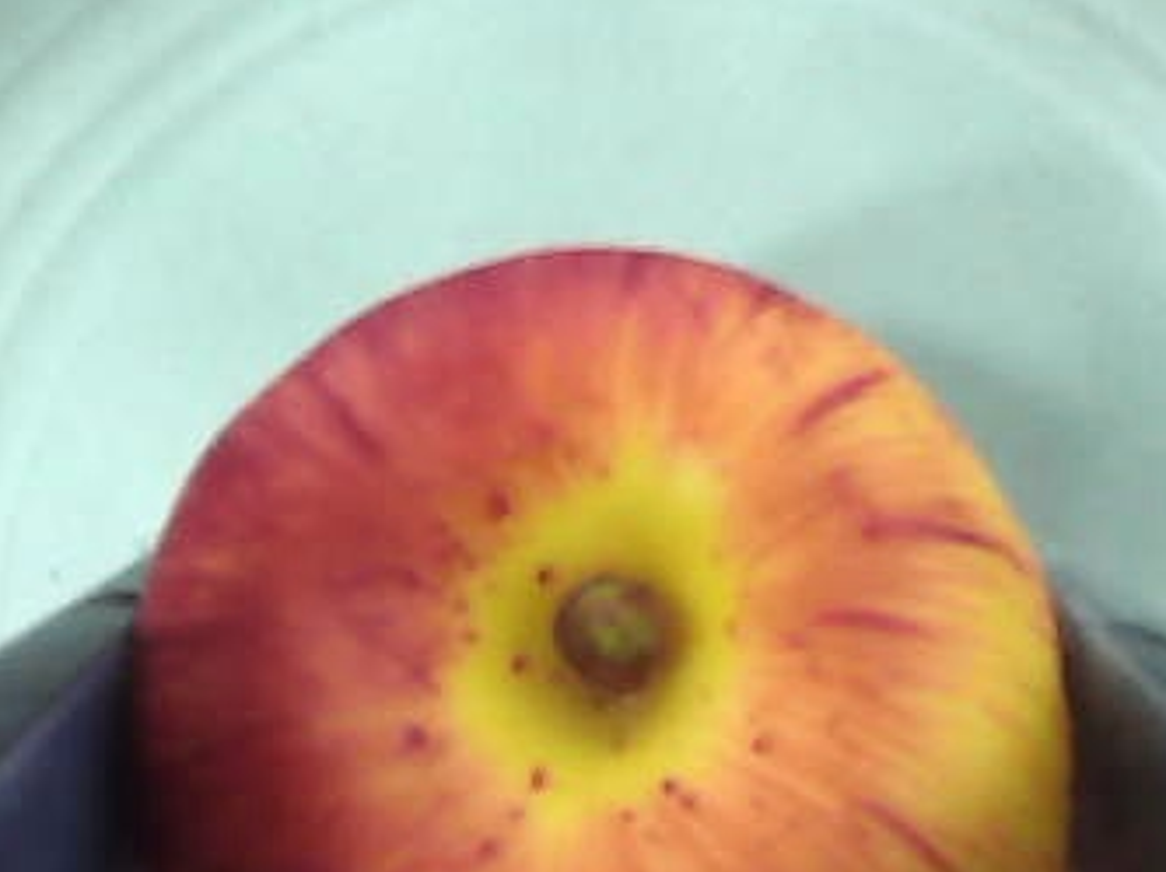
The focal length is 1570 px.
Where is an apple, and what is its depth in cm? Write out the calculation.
Pixel: (600, 625)
Endpoints: (134, 689), (1059, 689)
Size in the image = 1059 - 134 = 925 px
Physical size ≈ 6.2 cm
Depth = focal length * physical size / size in the image = 1570 * 6.2 / 925 = 10.5 cm
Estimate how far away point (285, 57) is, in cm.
18.8
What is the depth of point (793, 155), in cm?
17.8
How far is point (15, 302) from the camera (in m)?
0.185
